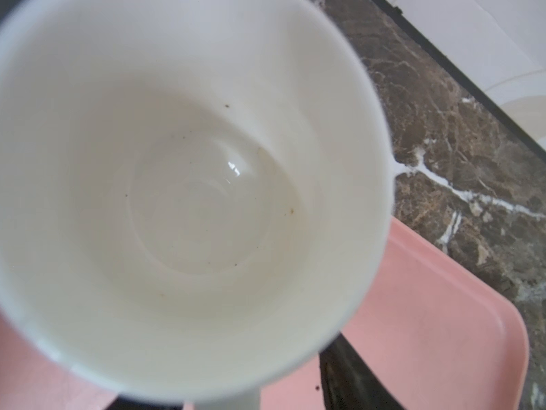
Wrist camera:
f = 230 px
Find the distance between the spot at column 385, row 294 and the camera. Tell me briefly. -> 6.3 in, roughly.
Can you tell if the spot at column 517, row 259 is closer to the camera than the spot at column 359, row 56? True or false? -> False
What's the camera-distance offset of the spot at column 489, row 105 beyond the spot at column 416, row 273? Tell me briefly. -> The gap is 2.0 in.
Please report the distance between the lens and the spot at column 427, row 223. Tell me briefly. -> The spot at column 427, row 223 sits about 7.1 in away.
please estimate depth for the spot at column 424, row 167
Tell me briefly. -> 7.2 in.
